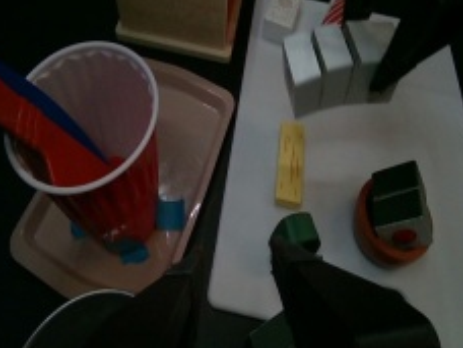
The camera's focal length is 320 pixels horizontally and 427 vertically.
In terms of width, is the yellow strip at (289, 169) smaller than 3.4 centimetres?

yep

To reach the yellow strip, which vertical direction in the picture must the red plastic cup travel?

down

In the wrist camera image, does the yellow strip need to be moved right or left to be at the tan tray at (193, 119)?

left

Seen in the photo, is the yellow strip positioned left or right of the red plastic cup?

right

